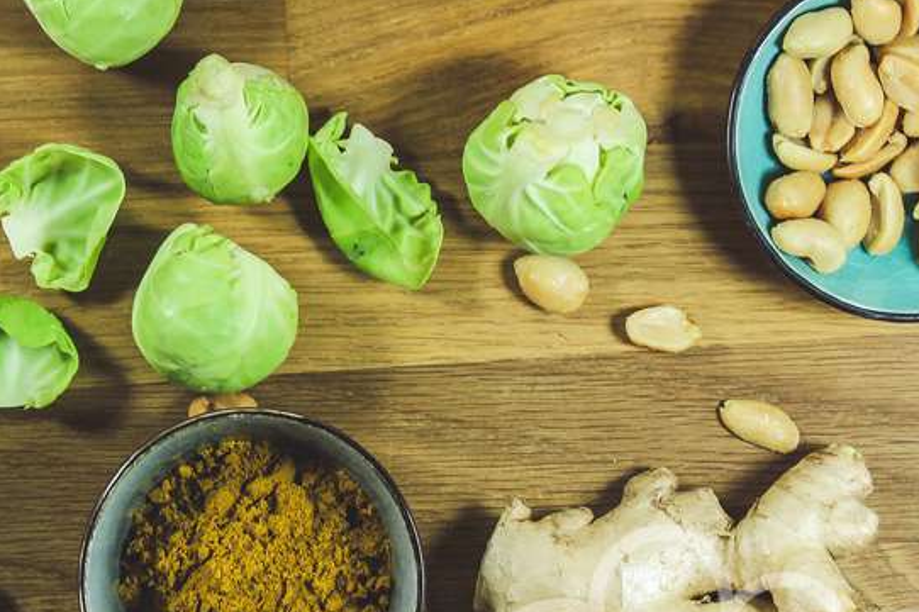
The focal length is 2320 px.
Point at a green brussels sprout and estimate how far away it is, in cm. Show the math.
Location: (556, 165)
Edge pixels: (478, 214), (636, 111)
Size in the image = sqrt((636 - 478)**2 + (214 - 111)**2) = 189 px
Actual size ~ 4.4 cm
Depth = focal length * actual size / size in the image = 2320 * 4.4 / 189 = 54.0 cm
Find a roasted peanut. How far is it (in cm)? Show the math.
Location: (853, 85)
Edge pixels: (838, 51), (872, 124)
Size in the image = sqrt((872 - 838)**2 + (124 - 51)**2) = 81 px
Actual size ~ 1.9 cm
Depth = focal length * actual size / size in the image = 2320 * 1.9 / 81 = 54.4 cm
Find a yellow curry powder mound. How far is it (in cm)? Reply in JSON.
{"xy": [256, 577], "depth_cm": 53.4}
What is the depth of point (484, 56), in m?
0.57
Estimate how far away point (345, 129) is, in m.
0.56
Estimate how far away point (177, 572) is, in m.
0.54
